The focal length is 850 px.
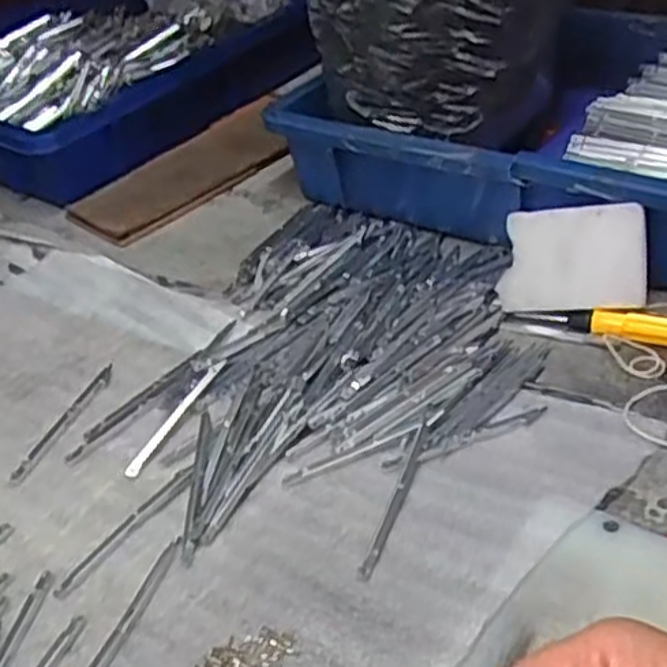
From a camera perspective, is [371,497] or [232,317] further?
[232,317]

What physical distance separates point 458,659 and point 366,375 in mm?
171

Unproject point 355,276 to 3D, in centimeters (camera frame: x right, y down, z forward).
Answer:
(1.5, -3.7, 55.1)

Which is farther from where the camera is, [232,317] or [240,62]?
[240,62]

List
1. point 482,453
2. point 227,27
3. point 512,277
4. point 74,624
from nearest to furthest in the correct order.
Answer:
point 74,624 < point 482,453 < point 512,277 < point 227,27

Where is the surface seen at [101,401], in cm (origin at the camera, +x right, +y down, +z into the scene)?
(-13.3, 4.0, 49.5)

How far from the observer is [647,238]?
476mm

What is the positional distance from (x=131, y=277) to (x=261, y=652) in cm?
31.7

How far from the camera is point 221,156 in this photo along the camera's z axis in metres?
0.722

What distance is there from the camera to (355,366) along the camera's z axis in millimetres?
463

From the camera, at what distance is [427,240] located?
23.24 inches

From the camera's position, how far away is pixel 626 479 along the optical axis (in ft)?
1.304

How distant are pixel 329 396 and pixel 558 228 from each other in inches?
6.66

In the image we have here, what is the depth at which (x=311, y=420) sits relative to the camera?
44.5 cm

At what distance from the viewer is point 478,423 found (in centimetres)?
43.9

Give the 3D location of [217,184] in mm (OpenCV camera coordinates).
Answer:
(-92, -119, 691)

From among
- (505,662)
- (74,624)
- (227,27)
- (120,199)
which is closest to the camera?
(505,662)

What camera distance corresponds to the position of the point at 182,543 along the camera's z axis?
404mm

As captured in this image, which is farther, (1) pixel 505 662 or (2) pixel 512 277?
(2) pixel 512 277

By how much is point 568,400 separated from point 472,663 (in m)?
0.167

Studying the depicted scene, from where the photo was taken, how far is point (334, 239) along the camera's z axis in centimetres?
59.2

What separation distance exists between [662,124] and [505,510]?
32.0 cm

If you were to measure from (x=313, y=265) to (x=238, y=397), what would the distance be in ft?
0.446
